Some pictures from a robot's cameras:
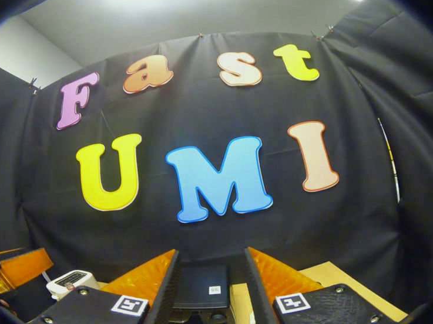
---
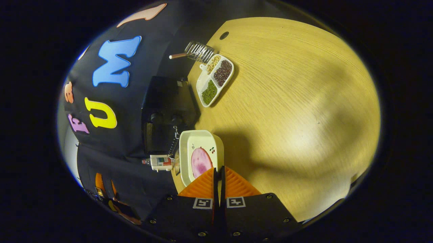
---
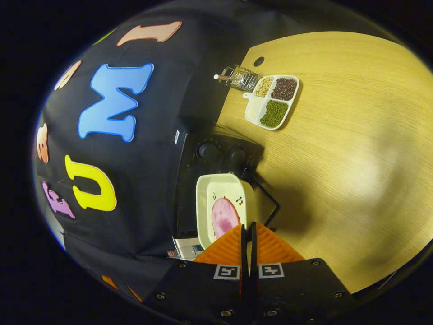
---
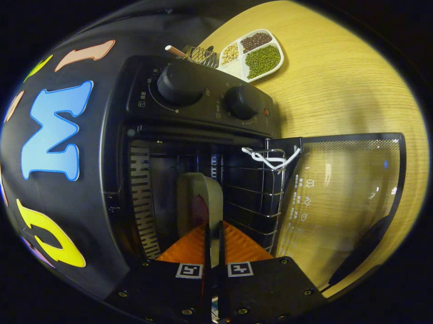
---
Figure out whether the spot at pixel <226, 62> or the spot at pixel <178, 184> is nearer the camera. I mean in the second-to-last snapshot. the spot at pixel <178, 184>
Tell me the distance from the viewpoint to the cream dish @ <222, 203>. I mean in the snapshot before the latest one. 20.2 cm
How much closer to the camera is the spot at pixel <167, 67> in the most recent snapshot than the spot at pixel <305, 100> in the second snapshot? 3.0 cm
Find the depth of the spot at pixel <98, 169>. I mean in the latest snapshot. 6.5 cm
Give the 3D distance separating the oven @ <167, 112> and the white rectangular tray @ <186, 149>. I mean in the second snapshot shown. 13.5 cm
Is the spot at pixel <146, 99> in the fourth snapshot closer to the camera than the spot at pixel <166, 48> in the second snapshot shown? yep
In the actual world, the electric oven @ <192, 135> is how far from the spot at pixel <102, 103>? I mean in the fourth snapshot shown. 7.1 cm
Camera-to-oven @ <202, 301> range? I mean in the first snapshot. 32.2 cm
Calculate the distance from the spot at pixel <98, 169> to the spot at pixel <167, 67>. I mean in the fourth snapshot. 8.9 cm
